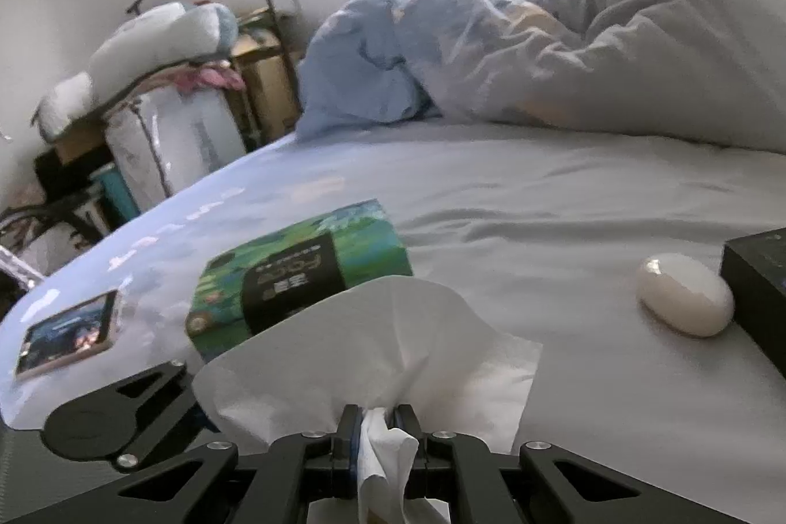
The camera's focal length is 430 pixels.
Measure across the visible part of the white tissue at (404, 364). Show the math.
Physical span ≈ 12.2 cm
Edges: (207, 364), (538, 365)
Span in the image = √((538 - 207)² + (365 - 364)²) = 331 px
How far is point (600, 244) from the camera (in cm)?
25.8
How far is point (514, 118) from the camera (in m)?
0.518
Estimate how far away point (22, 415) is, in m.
0.290
